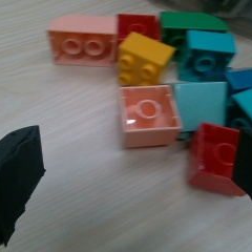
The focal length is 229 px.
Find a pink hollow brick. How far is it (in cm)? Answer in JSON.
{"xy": [149, 115], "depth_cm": 14.1}
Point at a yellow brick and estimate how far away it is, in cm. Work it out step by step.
Pixel: (145, 57)
Opposite edges: (118, 54), (162, 72)
Apparent size = √((162 − 118)² + (72 − 54)²) = 48 px
Actual size ≈ 3.2 cm
Distance = focal length × actual size ÷ apparent size = 229 × 3.2 ÷ 48 = 15.3 cm
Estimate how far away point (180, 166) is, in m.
0.141
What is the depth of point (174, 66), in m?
0.184
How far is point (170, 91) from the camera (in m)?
0.140
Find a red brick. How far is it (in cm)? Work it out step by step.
Pixel: (215, 157)
Opposite edges: (216, 191), (220, 126)
Apparent size = √((220 − 216)² + (191 − 126)²) = 65 px
Actual size ≈ 3.7 cm
Distance = focal length × actual size ÷ apparent size = 229 × 3.7 ÷ 65 = 13.0 cm
